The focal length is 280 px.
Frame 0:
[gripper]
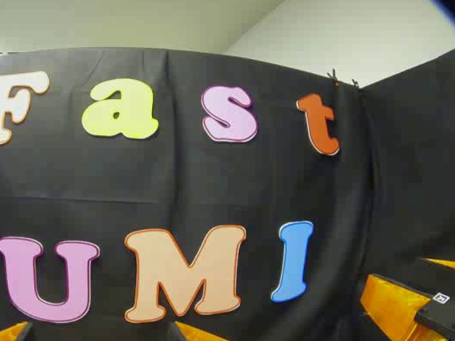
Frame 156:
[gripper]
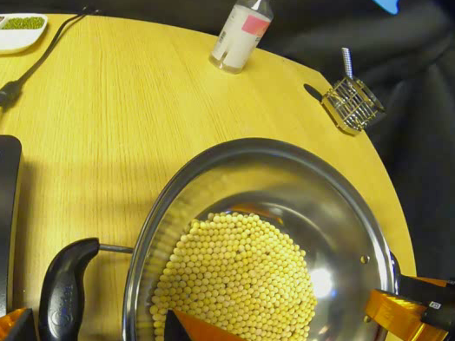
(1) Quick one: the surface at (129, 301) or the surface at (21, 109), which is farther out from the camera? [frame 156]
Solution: The surface at (21, 109)
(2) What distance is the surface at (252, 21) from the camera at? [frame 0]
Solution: 210.0 centimetres
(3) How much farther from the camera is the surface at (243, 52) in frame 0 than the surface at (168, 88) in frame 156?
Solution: 189.3 centimetres
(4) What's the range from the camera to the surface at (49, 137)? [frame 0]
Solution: 66.1 centimetres
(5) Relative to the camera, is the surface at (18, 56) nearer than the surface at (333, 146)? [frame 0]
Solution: Yes
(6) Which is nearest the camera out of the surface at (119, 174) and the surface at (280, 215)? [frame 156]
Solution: The surface at (119, 174)
